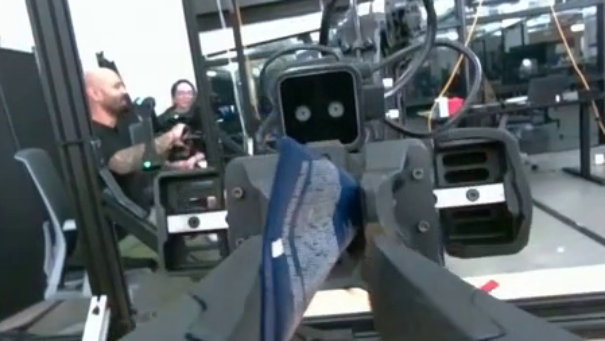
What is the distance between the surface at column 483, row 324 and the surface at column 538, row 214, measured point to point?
3.791 m
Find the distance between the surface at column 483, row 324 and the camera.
0.064 m
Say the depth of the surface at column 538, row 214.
3.402 m
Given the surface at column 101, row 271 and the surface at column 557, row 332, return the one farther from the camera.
The surface at column 101, row 271
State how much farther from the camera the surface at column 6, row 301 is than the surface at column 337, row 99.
2.319 m
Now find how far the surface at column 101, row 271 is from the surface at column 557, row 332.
0.546 m
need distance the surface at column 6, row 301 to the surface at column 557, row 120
4.630 m
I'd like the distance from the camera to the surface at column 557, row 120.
4.160 m
